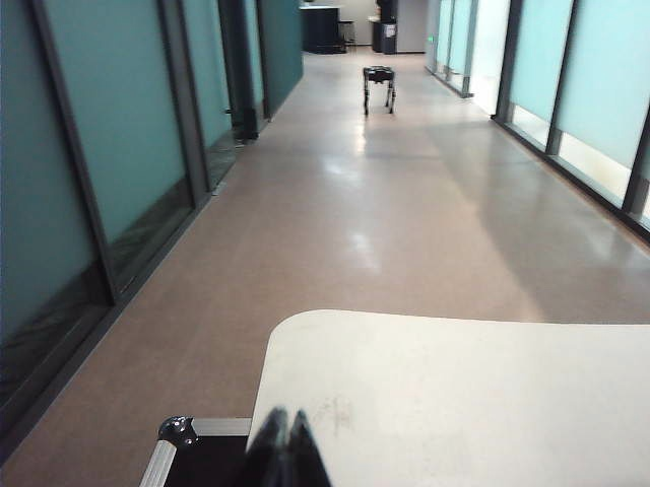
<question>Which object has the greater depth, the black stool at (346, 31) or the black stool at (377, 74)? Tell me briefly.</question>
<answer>Probably the black stool at (346, 31).</answer>
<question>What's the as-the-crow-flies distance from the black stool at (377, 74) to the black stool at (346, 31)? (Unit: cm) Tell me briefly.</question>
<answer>Roughly 246.4 cm.</answer>
